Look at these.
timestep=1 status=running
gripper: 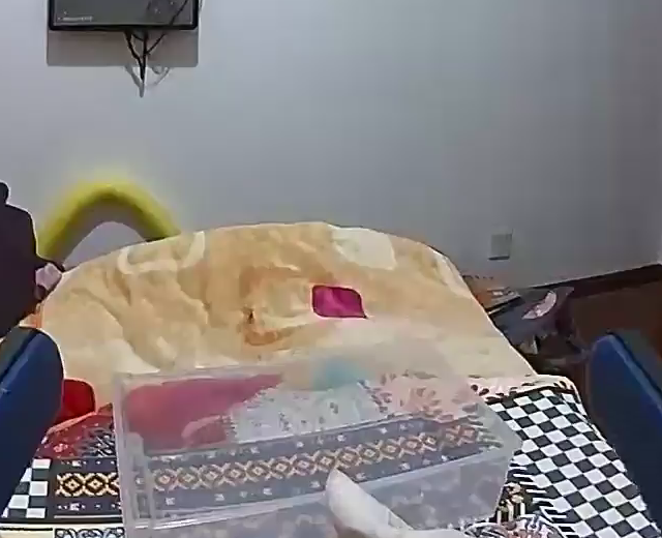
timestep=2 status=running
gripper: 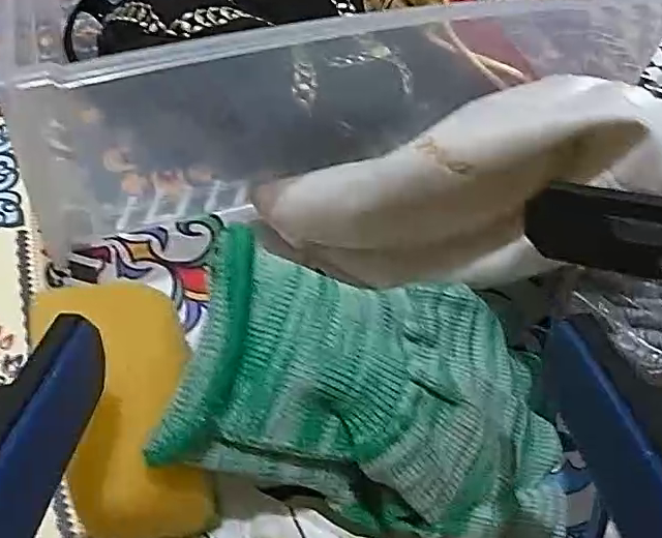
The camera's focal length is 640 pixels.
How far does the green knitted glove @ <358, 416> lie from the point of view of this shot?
0.13 metres.
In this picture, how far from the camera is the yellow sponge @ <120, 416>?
0.13 metres.
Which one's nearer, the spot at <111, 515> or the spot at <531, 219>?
The spot at <111, 515>.
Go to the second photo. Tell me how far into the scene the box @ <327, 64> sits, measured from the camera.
0.17 metres.
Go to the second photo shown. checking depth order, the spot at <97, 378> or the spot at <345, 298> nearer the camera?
The spot at <97, 378>.
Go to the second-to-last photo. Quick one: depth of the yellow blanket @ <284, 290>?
1.01 metres.
